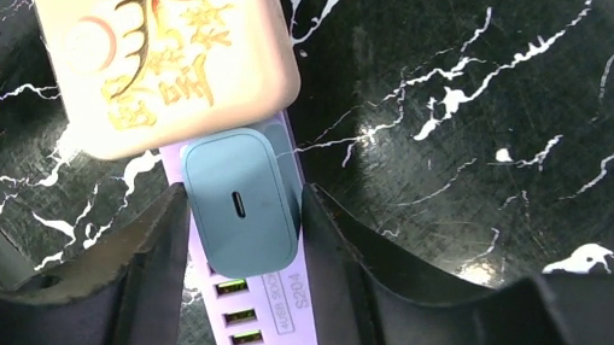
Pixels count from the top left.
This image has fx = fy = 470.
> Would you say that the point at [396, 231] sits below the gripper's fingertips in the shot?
Yes.
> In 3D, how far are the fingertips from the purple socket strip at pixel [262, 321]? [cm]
6 cm.
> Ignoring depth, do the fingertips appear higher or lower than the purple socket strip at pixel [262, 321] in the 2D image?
Higher.
